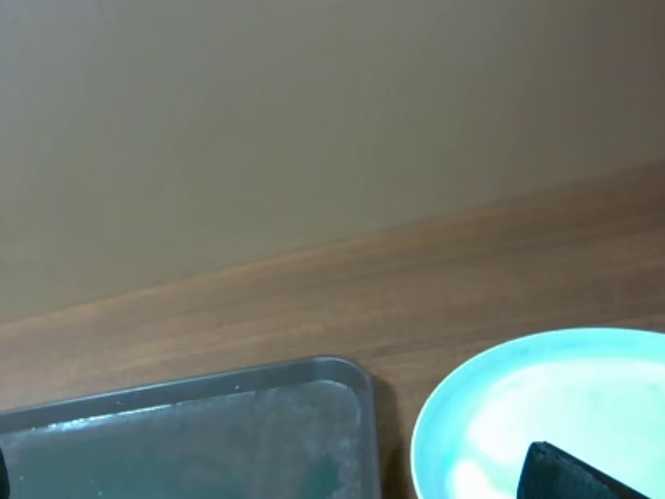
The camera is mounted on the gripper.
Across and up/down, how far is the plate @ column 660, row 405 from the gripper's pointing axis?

0.209 m to the right / 0.111 m down

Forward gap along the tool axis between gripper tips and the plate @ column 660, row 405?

0.155 m

